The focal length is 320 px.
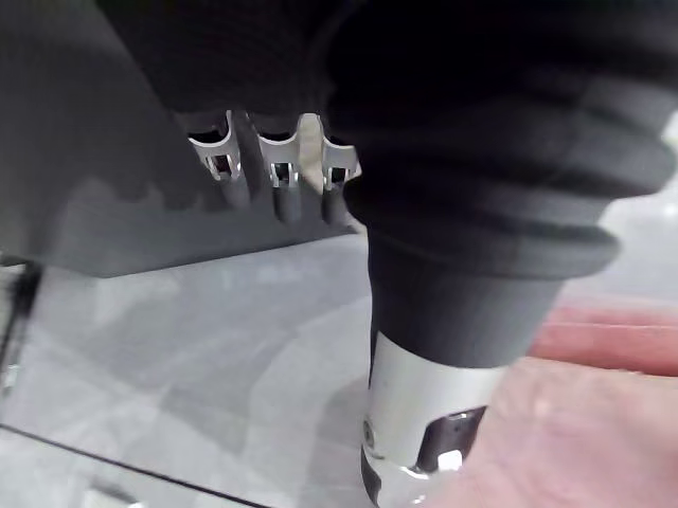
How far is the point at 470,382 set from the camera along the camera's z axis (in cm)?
7.5

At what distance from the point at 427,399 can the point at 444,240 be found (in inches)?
1.84

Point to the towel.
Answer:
[594, 414]

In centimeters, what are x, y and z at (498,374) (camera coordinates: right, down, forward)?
(3.6, 2.6, 7.5)

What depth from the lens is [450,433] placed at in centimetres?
8.8

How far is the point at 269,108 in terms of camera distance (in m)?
0.078

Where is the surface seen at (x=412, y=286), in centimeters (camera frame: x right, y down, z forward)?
(1.4, 0.5, 6.5)

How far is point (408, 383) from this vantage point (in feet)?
0.270

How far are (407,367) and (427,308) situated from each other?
0.072 ft

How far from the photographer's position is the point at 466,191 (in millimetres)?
52

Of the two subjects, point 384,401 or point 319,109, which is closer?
point 319,109

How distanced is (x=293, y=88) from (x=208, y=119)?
2.40 inches

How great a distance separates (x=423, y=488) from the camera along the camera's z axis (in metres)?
0.109

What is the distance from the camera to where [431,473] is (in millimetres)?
106

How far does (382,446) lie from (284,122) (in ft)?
0.391

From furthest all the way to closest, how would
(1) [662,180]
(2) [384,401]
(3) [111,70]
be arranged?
1. (3) [111,70]
2. (2) [384,401]
3. (1) [662,180]

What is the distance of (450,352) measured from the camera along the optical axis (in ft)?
0.231

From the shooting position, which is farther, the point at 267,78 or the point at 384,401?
the point at 384,401
